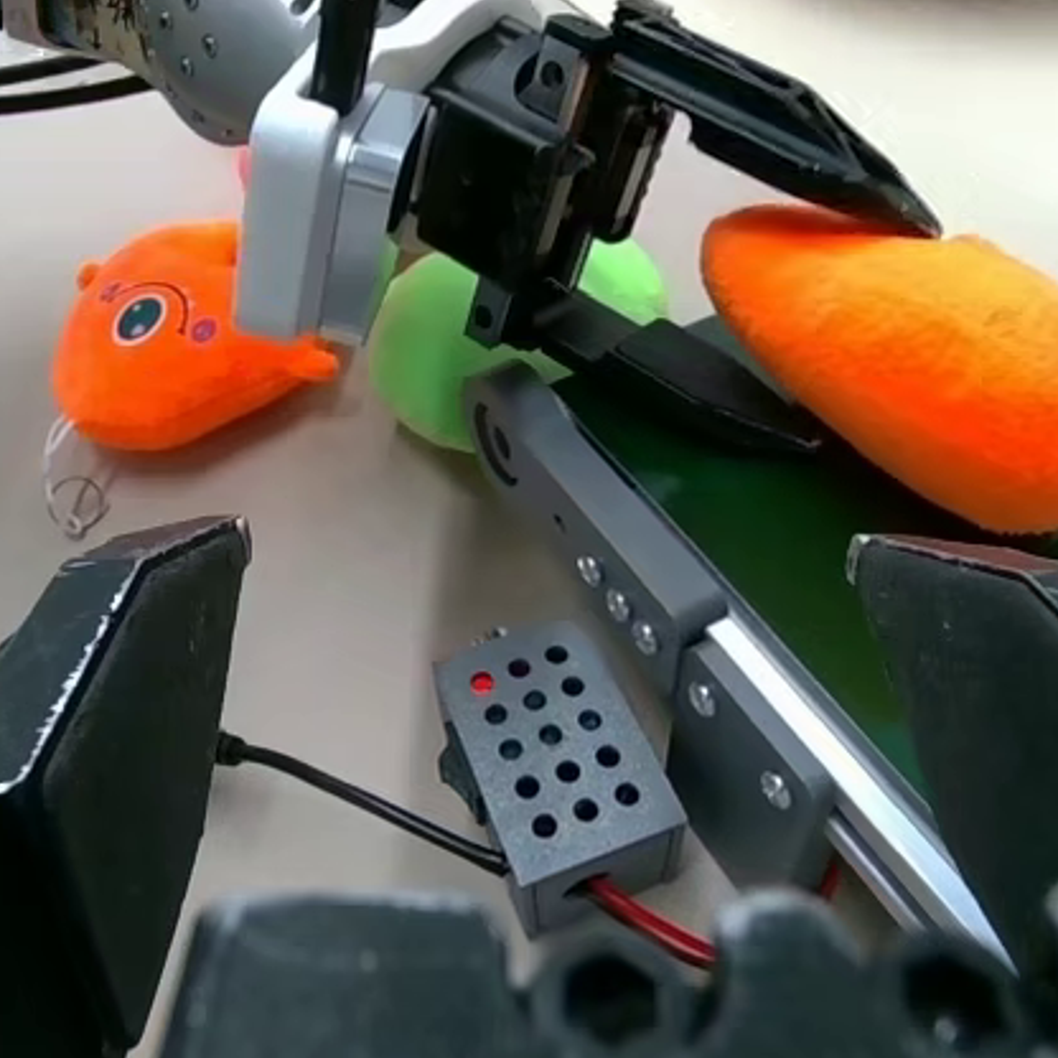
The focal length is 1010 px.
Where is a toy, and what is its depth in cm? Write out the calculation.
Pixel: (939, 352)
Edges: (857, 445), (991, 244)
Span in pixels = √((991 - 857)² + (445 - 244)²) = 242 px
Physical span ≈ 4.6 cm
Depth = focal length × physical span / span in pixels = 1010 × 4.6 / 242 = 19.2 cm
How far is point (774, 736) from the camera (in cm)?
19.1
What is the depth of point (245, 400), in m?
0.32
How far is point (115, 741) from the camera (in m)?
0.07
